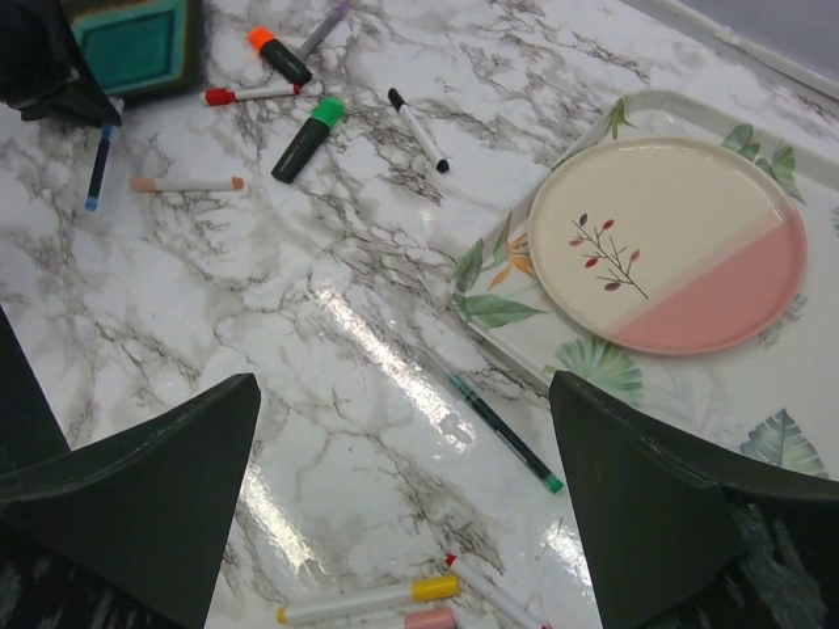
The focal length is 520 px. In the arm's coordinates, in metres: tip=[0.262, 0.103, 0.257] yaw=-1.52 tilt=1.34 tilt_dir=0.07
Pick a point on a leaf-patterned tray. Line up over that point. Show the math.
Leaf-patterned tray: at (762, 399)
Where the gripper would land: (452, 498)
Offset right in the picture ~ 0.223 m
Offset up in the picture ~ 0.059 m
Picture right, in the arm's axes = (cos(yaw), sin(yaw)) = (cos(-1.52), sin(-1.52)) = (0.051, -0.999)
Picture up, in the arm's axes = (-sin(yaw), cos(yaw)) = (0.999, 0.051)
Move = offset right * picture right + offset up * picture up = 0.223 * (0.051, -0.999) + 0.059 * (0.999, 0.051) = (0.070, -0.220) m
Goal = tip + move = (0.262, 0.103) + (0.070, -0.220) = (0.332, -0.117) m
Distance to move = sqrt(0.070**2 + (-0.220)**2) = 0.231 m
Already lined up (within 0.02 m)? 0.231 >= 0.02, so no
